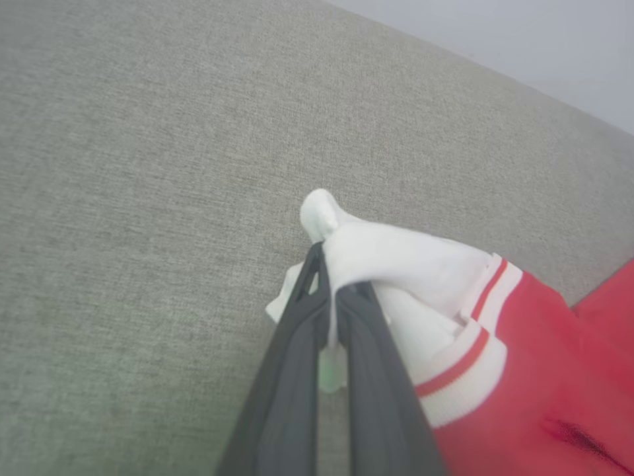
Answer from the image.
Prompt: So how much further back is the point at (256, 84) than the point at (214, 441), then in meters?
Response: 0.09 m

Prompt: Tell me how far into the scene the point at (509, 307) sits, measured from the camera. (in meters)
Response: 0.18 m

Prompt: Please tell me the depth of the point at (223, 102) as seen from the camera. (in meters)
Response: 0.20 m

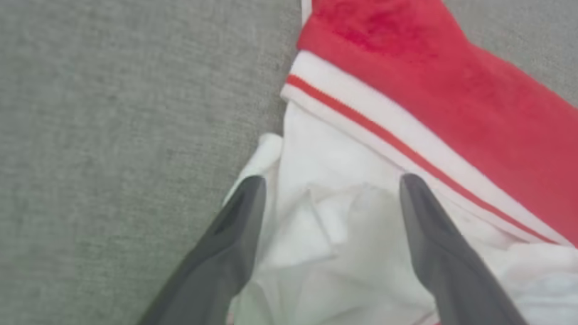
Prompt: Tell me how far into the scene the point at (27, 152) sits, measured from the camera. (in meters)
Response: 0.12 m

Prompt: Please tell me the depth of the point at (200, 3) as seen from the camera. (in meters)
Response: 0.14 m

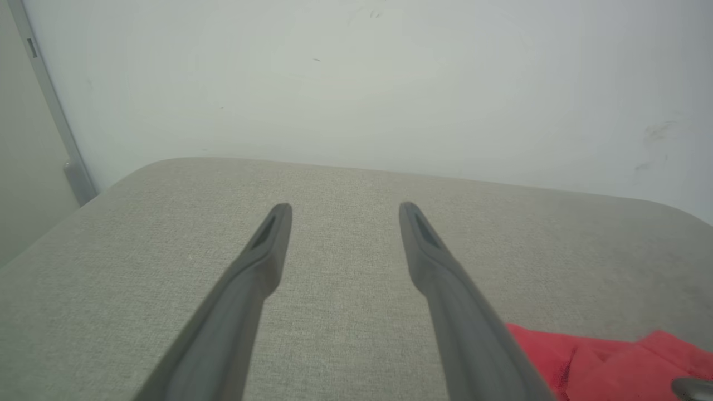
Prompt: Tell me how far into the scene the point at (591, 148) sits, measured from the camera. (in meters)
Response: 0.67 m

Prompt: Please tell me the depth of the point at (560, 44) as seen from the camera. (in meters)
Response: 0.55 m

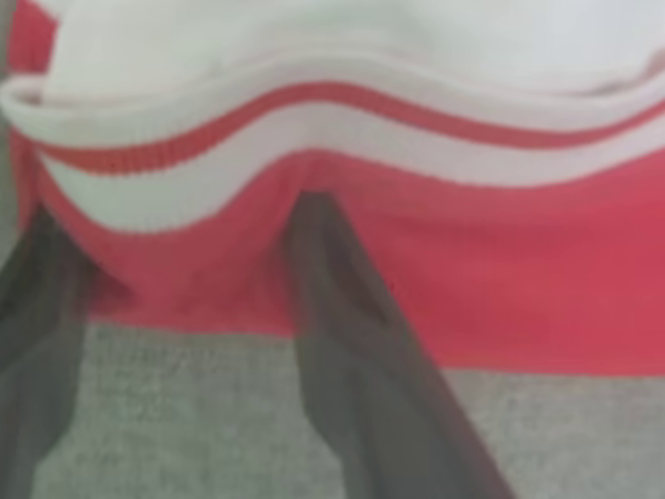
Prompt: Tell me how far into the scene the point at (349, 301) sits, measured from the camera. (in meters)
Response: 0.09 m

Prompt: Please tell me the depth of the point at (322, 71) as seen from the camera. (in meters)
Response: 0.09 m

